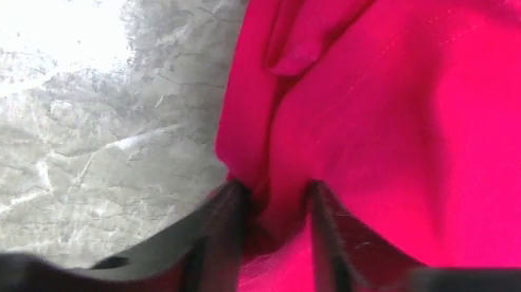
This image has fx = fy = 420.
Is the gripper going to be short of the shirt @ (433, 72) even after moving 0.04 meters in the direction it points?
nope

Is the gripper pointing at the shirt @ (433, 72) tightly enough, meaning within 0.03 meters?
nope

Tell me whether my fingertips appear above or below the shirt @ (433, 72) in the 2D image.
below

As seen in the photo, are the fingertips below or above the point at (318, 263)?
above

